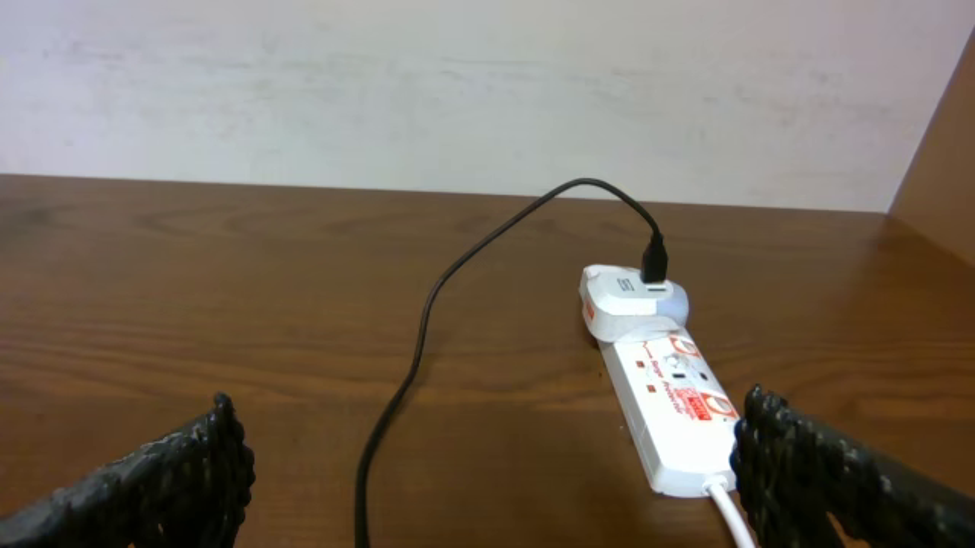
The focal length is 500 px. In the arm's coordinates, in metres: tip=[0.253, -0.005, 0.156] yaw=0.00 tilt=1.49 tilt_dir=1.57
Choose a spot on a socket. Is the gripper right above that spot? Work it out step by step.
Socket: pixel (680, 404)
Where the gripper would land: below the picture
Error right in the picture: about 0.119 m
Error up in the picture: about 0.149 m
Picture right, in the arm's axes = (cos(yaw), sin(yaw)) = (cos(0.00), sin(0.00)) = (1.000, 0.000)
Picture up, in the arm's axes = (-sin(yaw), cos(yaw)) = (0.000, 1.000)
Move = error right * picture right + error up * picture up = 0.119 * (1.000, 0.000) + 0.149 * (0.000, 1.000) = (0.119, 0.149) m
Goal = tip + move = (0.253, -0.005) + (0.119, 0.149) = (0.372, 0.144) m
Length of the move = sqrt(0.119^2 + 0.149^2) = 0.191 m
Lined up (within 0.02 m)? 0.191 >= 0.02, so no
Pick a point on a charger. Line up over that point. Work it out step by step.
Charger: pixel (427, 318)
Where the gripper would land: below the picture
Error right in the picture: about -0.039 m
Error up in the picture: about 0.251 m
Picture right, in the arm's axes = (cos(yaw), sin(yaw)) = (cos(0.00), sin(0.00)) = (1.000, 0.000)
Picture up, in the arm's axes = (-sin(yaw), cos(yaw)) = (0.000, 1.000)
Move = error right * picture right + error up * picture up = -0.039 * (1.000, 0.000) + 0.251 * (0.000, 1.000) = (-0.039, 0.251) m
Goal = tip + move = (0.253, -0.005) + (-0.039, 0.251) = (0.214, 0.246) m
Length of the move = sqrt((-0.039)^2 + 0.251^2) = 0.254 m
Already lined up (within 0.02 m)? 0.254 >= 0.02, so no
